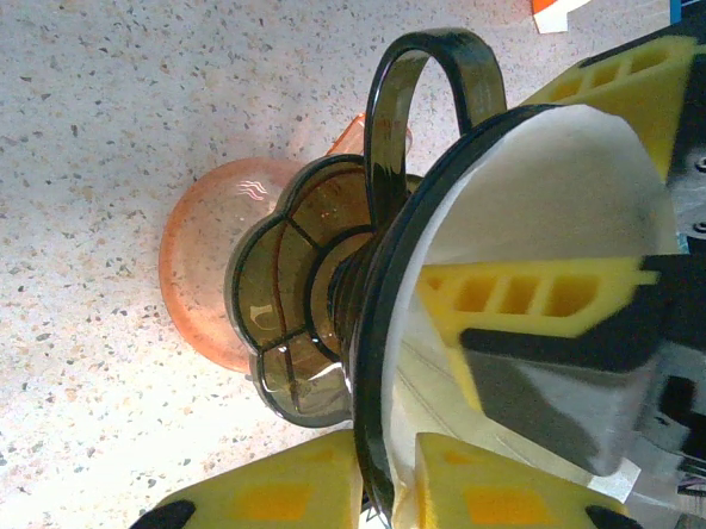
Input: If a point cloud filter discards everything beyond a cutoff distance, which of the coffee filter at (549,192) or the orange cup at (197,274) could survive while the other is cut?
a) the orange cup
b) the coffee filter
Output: b
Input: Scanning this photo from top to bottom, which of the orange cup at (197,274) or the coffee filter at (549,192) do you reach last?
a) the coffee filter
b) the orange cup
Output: b
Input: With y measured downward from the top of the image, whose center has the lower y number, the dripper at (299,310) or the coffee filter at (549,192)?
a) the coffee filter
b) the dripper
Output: a
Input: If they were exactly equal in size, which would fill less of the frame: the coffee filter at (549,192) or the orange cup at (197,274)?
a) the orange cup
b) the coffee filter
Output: a
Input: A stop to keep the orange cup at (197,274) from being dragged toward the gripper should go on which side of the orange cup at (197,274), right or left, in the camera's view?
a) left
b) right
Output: b
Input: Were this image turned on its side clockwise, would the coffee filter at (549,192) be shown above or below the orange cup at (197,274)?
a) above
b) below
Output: b
